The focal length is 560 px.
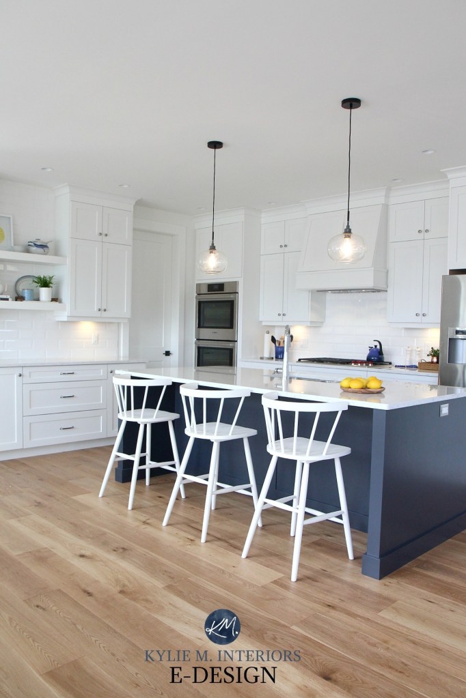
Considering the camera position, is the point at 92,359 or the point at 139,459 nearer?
the point at 139,459

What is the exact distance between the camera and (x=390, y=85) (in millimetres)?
3125

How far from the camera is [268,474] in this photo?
2.99m

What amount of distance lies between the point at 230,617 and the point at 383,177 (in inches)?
155

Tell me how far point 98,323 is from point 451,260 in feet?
11.9

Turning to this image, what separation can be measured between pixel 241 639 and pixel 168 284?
17.1 feet

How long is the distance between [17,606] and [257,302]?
4.67 metres

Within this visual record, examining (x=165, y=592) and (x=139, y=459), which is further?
(x=139, y=459)

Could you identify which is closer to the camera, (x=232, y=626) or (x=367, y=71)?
(x=232, y=626)

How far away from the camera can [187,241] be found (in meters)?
7.00

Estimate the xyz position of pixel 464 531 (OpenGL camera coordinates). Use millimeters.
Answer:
(1454, -1148, -3516)

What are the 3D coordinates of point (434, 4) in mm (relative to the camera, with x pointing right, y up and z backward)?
(849, 1456, -2365)

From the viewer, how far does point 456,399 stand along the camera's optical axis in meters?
3.38

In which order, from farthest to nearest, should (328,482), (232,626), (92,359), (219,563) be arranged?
(92,359)
(328,482)
(219,563)
(232,626)

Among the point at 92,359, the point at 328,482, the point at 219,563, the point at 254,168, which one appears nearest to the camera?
the point at 219,563

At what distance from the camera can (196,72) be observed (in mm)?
3039

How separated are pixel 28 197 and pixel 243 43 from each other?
3553mm

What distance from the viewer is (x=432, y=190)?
509 cm

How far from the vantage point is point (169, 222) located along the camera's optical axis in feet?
22.2

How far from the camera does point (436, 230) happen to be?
5.09m

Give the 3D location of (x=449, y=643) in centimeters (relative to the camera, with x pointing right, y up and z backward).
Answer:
(85, -115, -219)

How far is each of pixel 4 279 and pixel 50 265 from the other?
0.48m

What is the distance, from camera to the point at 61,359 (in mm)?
5750
